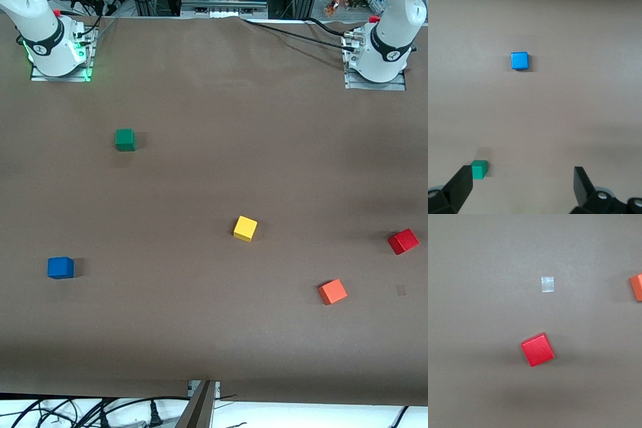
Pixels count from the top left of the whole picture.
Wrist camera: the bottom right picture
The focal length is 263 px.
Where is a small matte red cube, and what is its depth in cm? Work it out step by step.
Pixel: (537, 349)
Edges: (524, 355), (550, 344)
Size in the image = sqrt((550 - 524)^2 + (355 - 344)^2) = 28 px
Real size: about 5.5 cm
Depth = focal length * real size / size in the image = 263 * 5.5 / 28 = 51.7 cm
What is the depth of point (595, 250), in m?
0.497
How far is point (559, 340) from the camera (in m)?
0.529
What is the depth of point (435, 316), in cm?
51.6
